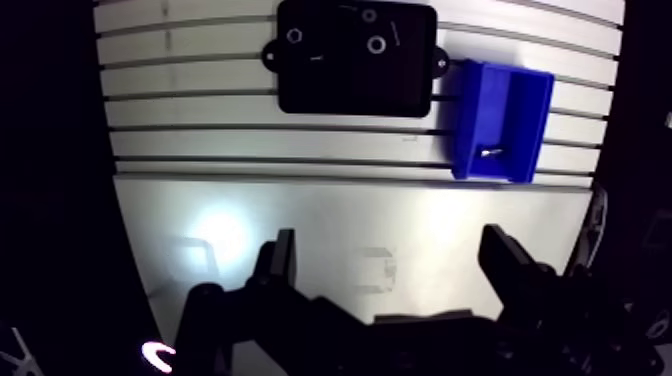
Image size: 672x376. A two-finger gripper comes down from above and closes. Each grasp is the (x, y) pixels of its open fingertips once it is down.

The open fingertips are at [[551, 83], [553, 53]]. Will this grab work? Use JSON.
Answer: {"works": false, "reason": "slips"}

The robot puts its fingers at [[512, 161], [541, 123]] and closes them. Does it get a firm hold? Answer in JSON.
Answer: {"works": false, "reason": "slips"}

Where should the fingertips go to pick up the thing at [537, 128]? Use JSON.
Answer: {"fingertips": [[451, 124], [483, 129]]}

